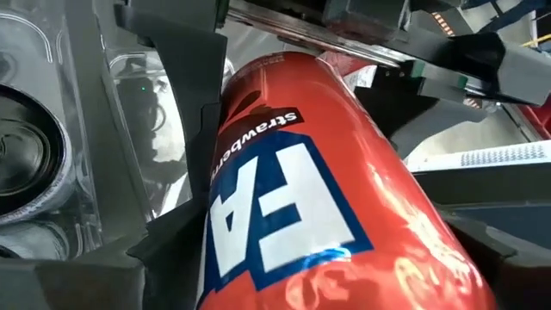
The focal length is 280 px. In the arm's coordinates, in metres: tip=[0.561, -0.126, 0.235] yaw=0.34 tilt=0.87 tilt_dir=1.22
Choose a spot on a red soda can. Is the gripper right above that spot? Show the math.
Red soda can: at (326, 198)
Going straight down, the gripper lands at: (158, 221)
Offset right in the image ≈ -0.029 m (measured in the arm's xy plane; from this camera angle, the point appears right of the landing spot)
Offset up in the image ≈ -0.004 m
Image right, in the arm's axes = (cos(yaw), sin(yaw)) = (cos(0.34), sin(0.34)) = (0.943, 0.333)
Image up, in the arm's axes = (-sin(yaw), cos(yaw)) = (-0.333, 0.943)
Move = offset right × image right + offset up × image up = -0.029 × (0.943, 0.333) + (-0.004) × (-0.333, 0.943) = (-0.026, -0.013) m
Target = tip + move = (0.561, -0.126) + (-0.026, -0.013) = (0.535, -0.139) m
Length of the move = √((-0.026)² + (-0.013)²) = 0.029 m
Lined up (within 0.02 m)? 0.029 ≥ 0.02, so no
